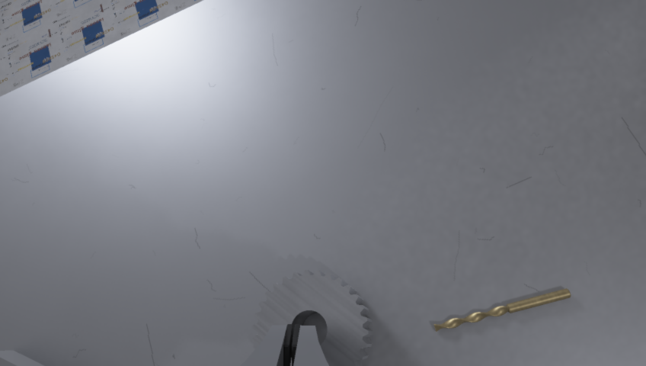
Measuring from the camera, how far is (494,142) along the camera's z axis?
208 millimetres

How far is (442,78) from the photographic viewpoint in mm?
222

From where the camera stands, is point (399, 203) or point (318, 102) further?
point (318, 102)

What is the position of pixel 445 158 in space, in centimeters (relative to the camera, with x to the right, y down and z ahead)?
(5.4, -1.1, 21.0)

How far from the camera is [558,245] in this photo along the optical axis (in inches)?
7.50

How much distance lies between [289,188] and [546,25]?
14.0cm

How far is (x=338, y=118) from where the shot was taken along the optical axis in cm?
22.6

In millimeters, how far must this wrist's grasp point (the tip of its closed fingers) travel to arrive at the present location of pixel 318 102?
115

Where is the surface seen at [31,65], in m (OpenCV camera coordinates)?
(-0.824, -0.333, 1.356)

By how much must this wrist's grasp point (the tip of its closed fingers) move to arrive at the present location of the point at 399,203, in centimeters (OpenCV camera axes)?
(4.3, -4.3, 4.7)

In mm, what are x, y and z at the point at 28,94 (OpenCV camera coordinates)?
(-165, -49, 268)

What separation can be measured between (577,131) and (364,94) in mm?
94

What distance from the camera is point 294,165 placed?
0.223 meters

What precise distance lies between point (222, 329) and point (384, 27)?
161 millimetres

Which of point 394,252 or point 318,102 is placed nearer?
point 394,252

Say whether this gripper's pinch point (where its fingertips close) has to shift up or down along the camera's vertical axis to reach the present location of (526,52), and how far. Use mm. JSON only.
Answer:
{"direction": "up", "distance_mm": 111}

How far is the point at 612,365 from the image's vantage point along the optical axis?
0.174 metres

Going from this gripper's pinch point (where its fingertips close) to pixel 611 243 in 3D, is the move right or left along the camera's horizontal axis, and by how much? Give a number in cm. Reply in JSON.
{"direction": "right", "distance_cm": 12.2}

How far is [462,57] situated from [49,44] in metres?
1.459

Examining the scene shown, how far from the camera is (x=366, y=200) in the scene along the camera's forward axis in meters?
0.212

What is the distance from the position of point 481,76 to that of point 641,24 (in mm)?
72

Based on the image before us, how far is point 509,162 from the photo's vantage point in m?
0.204

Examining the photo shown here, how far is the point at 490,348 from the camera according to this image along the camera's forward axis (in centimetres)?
18.4

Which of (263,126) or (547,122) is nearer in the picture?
(547,122)

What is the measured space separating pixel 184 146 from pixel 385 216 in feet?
0.346
